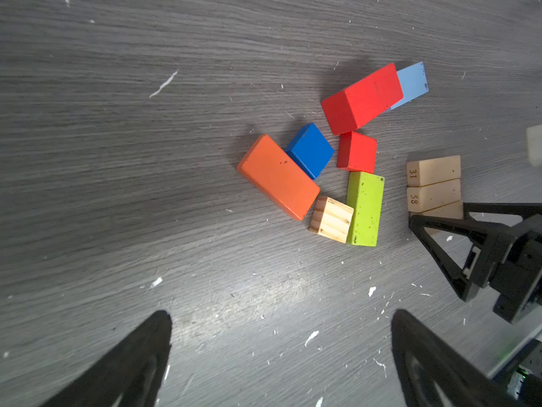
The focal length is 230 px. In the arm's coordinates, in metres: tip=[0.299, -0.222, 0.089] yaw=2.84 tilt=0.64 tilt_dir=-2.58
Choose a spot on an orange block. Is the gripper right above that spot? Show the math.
Orange block: pixel (277, 176)
Where the gripper would land: (229, 270)
Error right in the image ~ 0.031 m
Error up in the image ~ 0.063 m
Image right, in the arm's axes = (cos(yaw), sin(yaw)) = (cos(2.84), sin(2.84)) = (-0.955, 0.297)
Image up, in the arm's axes = (-sin(yaw), cos(yaw)) = (-0.297, -0.955)
Move = error right * image right + error up * image up = 0.031 * (-0.955, 0.297) + 0.063 * (-0.297, -0.955) = (-0.048, -0.051) m
Goal = tip + move = (0.299, -0.222) + (-0.048, -0.051) = (0.251, -0.273) m
Length of the move = sqrt((-0.048)**2 + (-0.051)**2) = 0.070 m
Lined up (within 0.02 m)? 0.070 >= 0.02, so no
